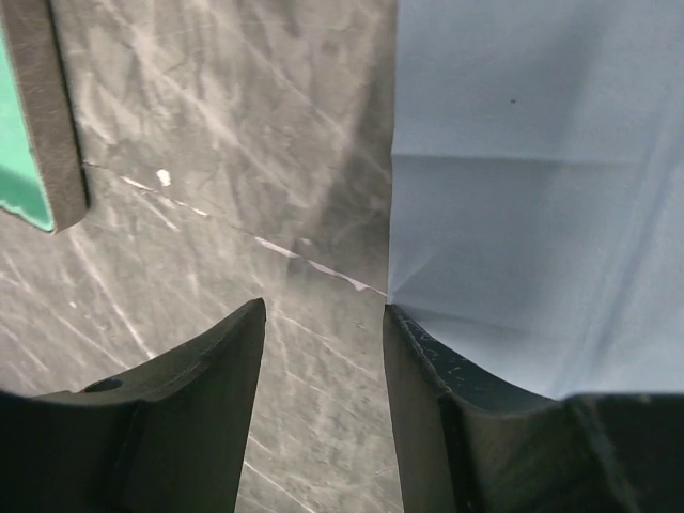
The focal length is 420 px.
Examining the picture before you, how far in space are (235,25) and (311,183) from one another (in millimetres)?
50

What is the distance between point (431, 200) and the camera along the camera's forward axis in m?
0.12

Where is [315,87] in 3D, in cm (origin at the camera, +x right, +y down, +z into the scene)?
(-0.7, -4.9, 11.9)

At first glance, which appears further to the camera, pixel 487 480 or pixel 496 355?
pixel 496 355

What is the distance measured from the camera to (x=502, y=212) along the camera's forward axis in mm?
117

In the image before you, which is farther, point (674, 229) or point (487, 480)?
point (674, 229)

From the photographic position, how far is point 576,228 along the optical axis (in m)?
0.11

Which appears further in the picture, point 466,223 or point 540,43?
point 466,223

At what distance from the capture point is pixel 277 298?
0.17m

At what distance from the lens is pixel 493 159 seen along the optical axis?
4.38 inches

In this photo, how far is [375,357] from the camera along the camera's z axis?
0.547 feet

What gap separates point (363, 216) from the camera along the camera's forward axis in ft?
0.44

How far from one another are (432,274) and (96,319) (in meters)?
0.20

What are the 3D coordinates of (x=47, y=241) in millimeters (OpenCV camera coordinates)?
(-151, -9, 213)

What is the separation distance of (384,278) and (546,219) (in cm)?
5.5

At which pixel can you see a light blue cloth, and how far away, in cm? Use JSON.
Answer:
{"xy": [534, 192], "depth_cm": 11.2}

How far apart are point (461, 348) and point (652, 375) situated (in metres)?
0.06

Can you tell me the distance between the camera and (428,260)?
13.5cm
